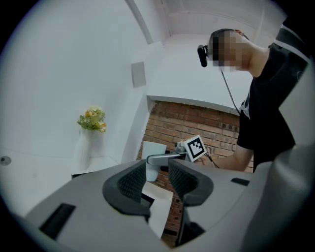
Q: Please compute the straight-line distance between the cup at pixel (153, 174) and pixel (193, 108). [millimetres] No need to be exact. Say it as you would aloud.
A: Six hundred twenty-four millimetres.
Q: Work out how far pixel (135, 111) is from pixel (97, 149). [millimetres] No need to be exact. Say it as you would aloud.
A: Four hundred twelve millimetres.
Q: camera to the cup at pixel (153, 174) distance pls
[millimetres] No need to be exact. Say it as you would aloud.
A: Two hundred seven millimetres.
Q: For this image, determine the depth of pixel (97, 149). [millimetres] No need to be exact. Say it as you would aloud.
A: Four hundred forty-four millimetres.
